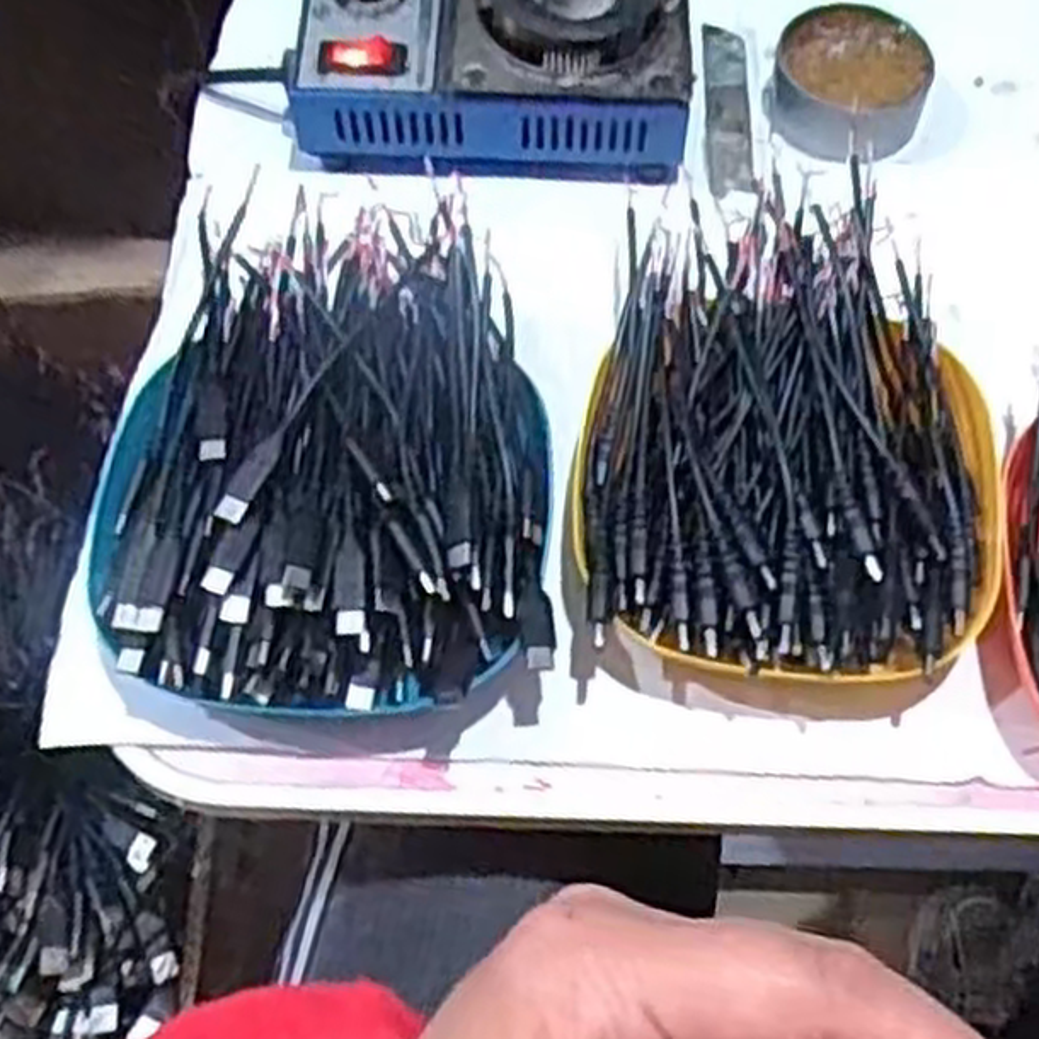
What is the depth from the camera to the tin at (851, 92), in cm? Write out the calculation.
Edge pixels: (770, 82), (933, 82)
Actual size across the line of sight ≈ 6.8 cm
Size in the image = 933 − 770 = 163 px
Focal length ≈ 1300 px
Depth = focal length × actual size ÷ size in the image = 1300 × 6.8 ÷ 163 = 54.2 cm
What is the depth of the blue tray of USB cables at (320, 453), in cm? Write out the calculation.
Edge pixels: (307, 196), (307, 716)
Actual size across the line of sight ≈ 16.9 cm
Size in the image = 716 − 196 = 520 px
Depth = focal length × actual size ÷ size in the image = 1300 × 16.9 ÷ 520 = 42.2 cm
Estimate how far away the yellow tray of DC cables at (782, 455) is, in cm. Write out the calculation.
Edge pixels: (775, 174), (775, 683)
Actual size across the line of sight ≈ 16.9 cm
Size in the image = 683 − 174 = 509 px
Depth = focal length × actual size ÷ size in the image = 1300 × 16.9 ÷ 509 = 43.2 cm
